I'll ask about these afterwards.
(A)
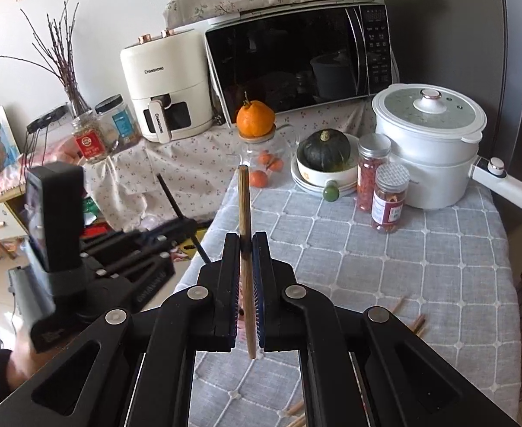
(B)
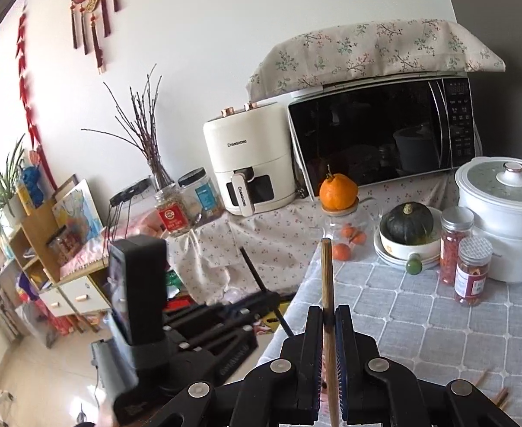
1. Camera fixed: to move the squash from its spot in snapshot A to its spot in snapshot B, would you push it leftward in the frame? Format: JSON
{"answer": "no"}
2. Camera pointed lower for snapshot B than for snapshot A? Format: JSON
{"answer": "no"}
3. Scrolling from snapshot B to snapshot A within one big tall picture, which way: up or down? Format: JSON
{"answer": "down"}
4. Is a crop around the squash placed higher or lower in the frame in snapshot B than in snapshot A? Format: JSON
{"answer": "lower"}
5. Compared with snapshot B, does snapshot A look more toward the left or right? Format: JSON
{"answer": "right"}
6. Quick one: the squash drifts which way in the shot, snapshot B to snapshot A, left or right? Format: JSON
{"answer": "left"}
